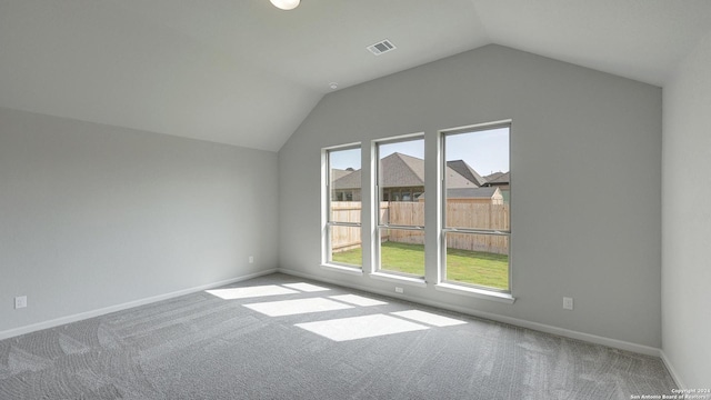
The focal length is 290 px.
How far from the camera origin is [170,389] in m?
2.18

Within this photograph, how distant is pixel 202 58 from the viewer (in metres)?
3.38

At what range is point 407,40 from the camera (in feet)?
10.5

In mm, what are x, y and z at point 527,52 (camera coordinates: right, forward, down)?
(1873, 3117, -1606)

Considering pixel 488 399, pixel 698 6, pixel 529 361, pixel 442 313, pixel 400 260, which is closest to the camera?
pixel 698 6

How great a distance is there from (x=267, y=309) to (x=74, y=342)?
187cm

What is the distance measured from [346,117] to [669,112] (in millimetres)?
3601

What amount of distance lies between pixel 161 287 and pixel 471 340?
415 centimetres

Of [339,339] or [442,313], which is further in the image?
[442,313]

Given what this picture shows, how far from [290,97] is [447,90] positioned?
7.89 feet

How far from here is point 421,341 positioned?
2.88 meters

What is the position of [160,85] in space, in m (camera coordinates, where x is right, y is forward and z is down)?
(-2.37, 3.47, -1.40)

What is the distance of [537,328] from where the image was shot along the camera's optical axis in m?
3.08

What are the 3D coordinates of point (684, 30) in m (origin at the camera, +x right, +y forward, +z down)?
(2.00, 1.74, -1.03)

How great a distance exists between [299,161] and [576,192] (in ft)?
13.5

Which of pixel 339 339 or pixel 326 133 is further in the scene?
pixel 326 133

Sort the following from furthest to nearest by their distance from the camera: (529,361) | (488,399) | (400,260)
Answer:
1. (400,260)
2. (529,361)
3. (488,399)

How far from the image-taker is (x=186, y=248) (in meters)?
4.39

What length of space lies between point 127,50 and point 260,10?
152 cm

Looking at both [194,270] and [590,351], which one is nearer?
[590,351]

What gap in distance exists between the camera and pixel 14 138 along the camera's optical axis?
2.99 m

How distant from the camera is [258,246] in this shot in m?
5.34

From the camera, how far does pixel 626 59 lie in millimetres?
2332
